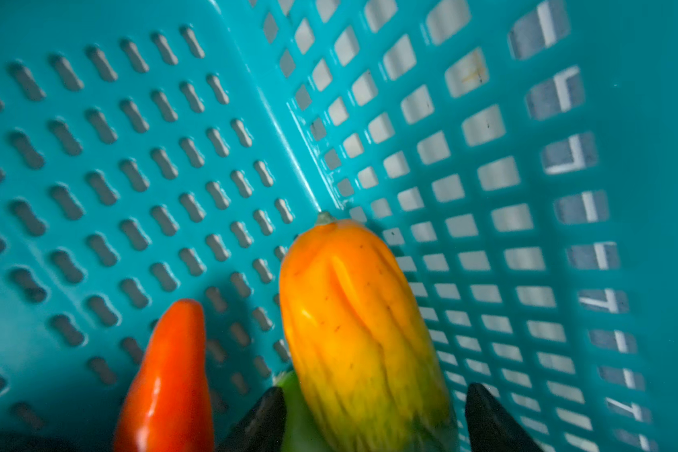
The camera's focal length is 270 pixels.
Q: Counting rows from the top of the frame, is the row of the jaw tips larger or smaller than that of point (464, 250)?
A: larger
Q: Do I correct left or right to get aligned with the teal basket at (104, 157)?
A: left
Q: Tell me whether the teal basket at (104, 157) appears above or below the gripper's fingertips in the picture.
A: above
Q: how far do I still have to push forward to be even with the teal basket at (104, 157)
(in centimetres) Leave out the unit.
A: 3.8
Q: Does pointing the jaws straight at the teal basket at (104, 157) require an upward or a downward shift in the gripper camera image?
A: up
